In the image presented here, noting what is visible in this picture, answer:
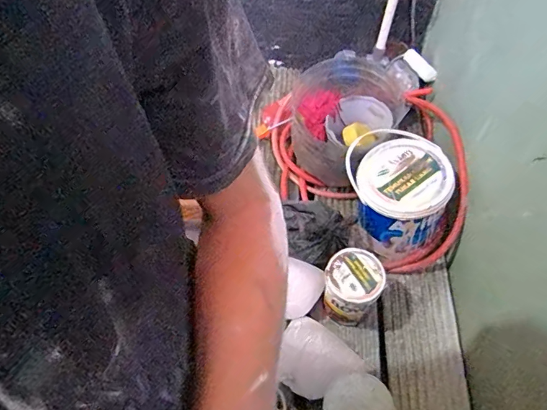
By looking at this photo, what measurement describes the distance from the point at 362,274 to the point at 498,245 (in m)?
0.245

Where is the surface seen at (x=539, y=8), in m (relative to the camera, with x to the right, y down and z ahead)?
(0.483, -0.357, 0.771)

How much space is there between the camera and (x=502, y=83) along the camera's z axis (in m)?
1.070

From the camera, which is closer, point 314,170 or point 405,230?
point 405,230

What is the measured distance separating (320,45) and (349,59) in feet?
0.594

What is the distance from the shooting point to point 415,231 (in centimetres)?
82.1

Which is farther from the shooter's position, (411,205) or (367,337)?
(367,337)

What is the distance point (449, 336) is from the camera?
2.700ft

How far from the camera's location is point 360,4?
1034mm

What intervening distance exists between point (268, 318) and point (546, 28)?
0.834 meters

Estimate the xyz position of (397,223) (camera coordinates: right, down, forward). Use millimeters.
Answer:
(239, 35, 820)

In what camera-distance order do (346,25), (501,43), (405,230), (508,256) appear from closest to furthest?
1. (508,256)
2. (405,230)
3. (501,43)
4. (346,25)

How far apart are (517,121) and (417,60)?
0.323 metres

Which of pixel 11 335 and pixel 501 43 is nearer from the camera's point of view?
pixel 11 335

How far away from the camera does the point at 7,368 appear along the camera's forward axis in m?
0.255

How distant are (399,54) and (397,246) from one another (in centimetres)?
52.4

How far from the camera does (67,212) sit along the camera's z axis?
26.6cm

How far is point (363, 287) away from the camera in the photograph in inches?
29.97

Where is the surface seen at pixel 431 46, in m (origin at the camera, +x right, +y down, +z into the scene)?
(0.450, -0.450, 1.207)

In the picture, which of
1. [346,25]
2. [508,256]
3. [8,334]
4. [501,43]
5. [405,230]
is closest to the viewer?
[8,334]

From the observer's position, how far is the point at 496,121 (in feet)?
3.883

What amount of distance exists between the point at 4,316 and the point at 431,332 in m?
0.767

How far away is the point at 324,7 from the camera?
3.568ft
